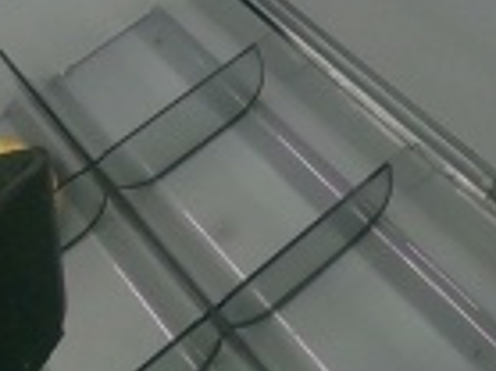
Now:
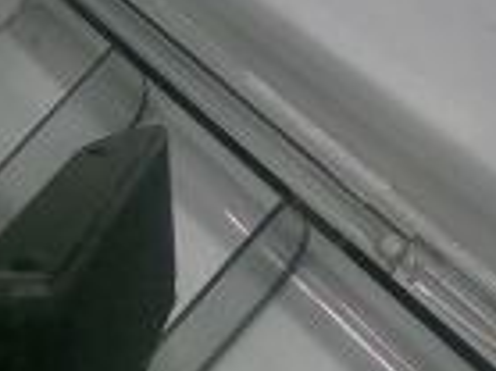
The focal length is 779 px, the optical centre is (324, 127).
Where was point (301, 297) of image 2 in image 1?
[376, 245]
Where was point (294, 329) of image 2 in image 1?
[366, 270]
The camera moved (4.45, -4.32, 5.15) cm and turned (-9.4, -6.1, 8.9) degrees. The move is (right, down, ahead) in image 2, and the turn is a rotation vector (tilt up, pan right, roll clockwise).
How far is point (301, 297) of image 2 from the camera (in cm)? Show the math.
Match in image 1: (376, 245)
Lens distortion: small
With the camera's turn undone = (376, 245) rotated by (9.4, 6.1, -8.9) degrees = (467, 101)
Parallax in y = 101 - 297 = -196 px
Pixels from centre = 101 - 127 = -26 px
Depth = (focal length * move down - pixels from centre * move ahead) / parallax = (779 * (-4.32) - (-26) * 5.15) / (-196) = (-3365.28 - (-133.9)) / (-196) = -3231.38 / (-196) = 16.5 cm
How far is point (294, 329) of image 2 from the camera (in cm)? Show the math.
Match in image 1: (366, 270)
Lens distortion: small
With the camera's turn undone = (366, 270) rotated by (9.4, 6.1, -8.9) degrees = (460, 127)
Parallax in y = 127 - 329 = -202 px
Pixels from centre = 127 - 127 = 0 px
Depth = (focal length * move down - pixels from centre * move ahead) / parallax = (779 * (-4.32) - 0 * 5.15) / (-202) = (-3365.28 - 0) / (-202) = -3365.28 / (-202) = 16.7 cm
